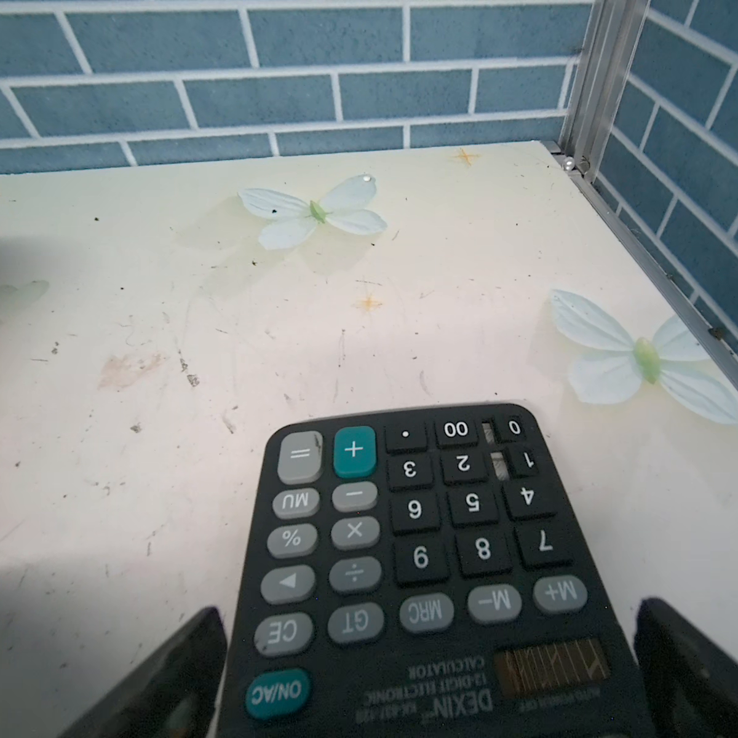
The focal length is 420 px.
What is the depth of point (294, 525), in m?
0.149
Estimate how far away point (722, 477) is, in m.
0.188
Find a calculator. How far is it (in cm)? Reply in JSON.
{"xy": [419, 543], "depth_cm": 14.3}
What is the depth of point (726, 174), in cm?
28.9
